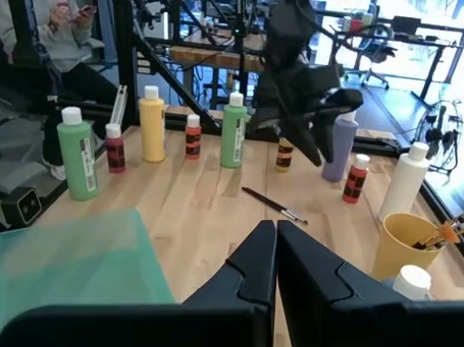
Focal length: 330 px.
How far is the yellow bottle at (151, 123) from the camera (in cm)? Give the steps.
Real size ≈ 16.2 cm
Edges: (150, 85), (153, 162)
Apparent size = √((153 − 150)² + (162 − 85)²) = 77 px
Distance from the camera = focal length × real size / apparent size = 330 × 16.2 / 77 = 69.4 cm
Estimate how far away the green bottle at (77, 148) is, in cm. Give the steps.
Real size ≈ 16.2 cm
Edges: (69, 106), (87, 199)
Apparent size = √((87 − 69)² + (199 − 106)²) = 95 px
Distance from the camera = focal length × real size / apparent size = 330 × 16.2 / 95 = 56.3 cm
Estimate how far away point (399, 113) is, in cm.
368.3
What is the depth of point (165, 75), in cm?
81.7
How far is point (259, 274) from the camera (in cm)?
6.9
